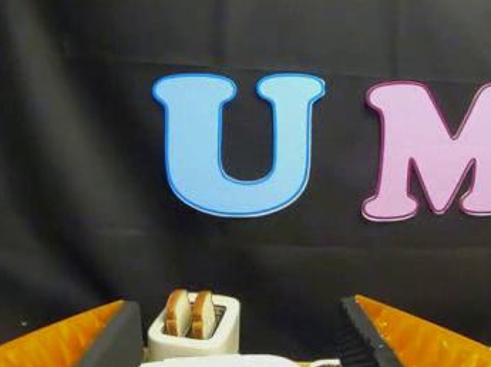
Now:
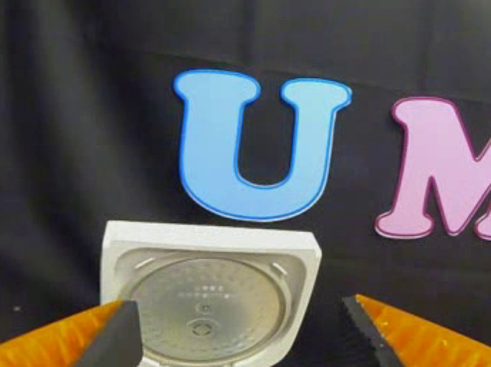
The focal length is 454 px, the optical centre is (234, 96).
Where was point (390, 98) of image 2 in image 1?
[364, 86]
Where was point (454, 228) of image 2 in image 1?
[439, 206]
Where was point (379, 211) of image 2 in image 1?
[364, 196]
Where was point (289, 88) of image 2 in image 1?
[265, 85]
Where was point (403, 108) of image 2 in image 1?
[377, 95]
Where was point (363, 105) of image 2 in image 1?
[338, 95]
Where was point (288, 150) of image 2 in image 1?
[269, 144]
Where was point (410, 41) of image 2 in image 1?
[378, 30]
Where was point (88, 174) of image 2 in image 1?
[78, 185]
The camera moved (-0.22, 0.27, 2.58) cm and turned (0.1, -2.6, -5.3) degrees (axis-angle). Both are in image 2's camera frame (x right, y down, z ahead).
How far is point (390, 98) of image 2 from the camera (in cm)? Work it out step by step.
Same point in image 1: (364, 86)
Lens distortion: too large to triangulate
Depth by eye ≈ 80.7 cm
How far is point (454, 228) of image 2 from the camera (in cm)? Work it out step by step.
Same point in image 1: (439, 206)
Lens distortion: too large to triangulate
Depth by eye ≈ 75.7 cm
